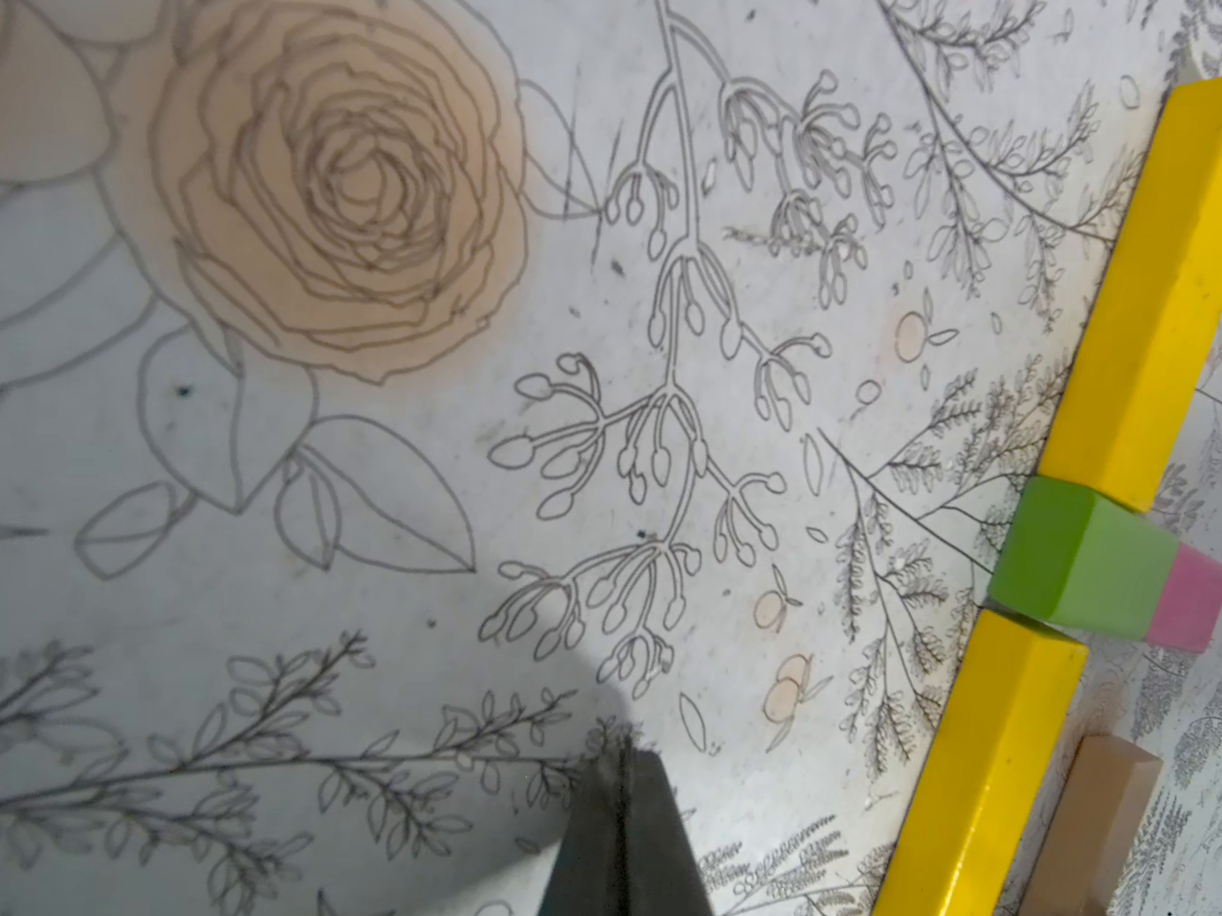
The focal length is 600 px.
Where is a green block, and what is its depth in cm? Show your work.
Pixel: (1089, 558)
Edge pixels: (1062, 625), (1109, 500)
Size in pixels = √((1109 − 1062)² + (625 − 500)²) = 134 px
Actual size ≈ 2.9 cm
Depth = focal length × actual size ÷ size in pixels = 600 × 2.9 ÷ 134 = 13.0 cm
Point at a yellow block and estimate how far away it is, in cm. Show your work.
Pixel: (1023, 664)
Edge pixels: (919, 783), (1026, 822)
Size in pixels = √((1026 − 919)² + (822 − 783)²) = 114 px
Actual size ≈ 2.7 cm
Depth = focal length × actual size ÷ size in pixels = 600 × 2.7 ÷ 114 = 14.2 cm
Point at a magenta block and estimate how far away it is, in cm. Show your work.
Pixel: (1200, 580)
Edge pixels: (1174, 648), (1208, 556)
Size in pixels = √((1208 − 1174)² + (648 − 556)²) = 98 px
Actual size ≈ 2.8 cm
Depth = focal length × actual size ÷ size in pixels = 600 × 2.8 ÷ 98 = 17.1 cm
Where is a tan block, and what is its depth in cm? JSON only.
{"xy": [1112, 778], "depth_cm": 19.0}
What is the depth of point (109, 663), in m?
0.060
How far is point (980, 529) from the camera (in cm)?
13.8
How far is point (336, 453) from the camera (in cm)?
6.6
